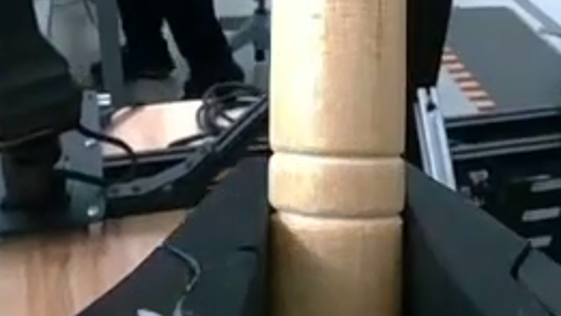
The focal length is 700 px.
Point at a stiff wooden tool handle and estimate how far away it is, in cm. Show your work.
Position in the image: (334, 13)
Opposite edges: (272, 53), (405, 54)
Size in the image = sqrt((405 - 272)^2 + (54 - 53)^2) = 133 px
Real size ≈ 1.8 cm
Depth = focal length * real size / size in the image = 700 * 1.8 / 133 = 9.5 cm
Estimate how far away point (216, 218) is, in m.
0.083
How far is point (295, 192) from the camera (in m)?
0.090
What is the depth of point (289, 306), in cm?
9.0
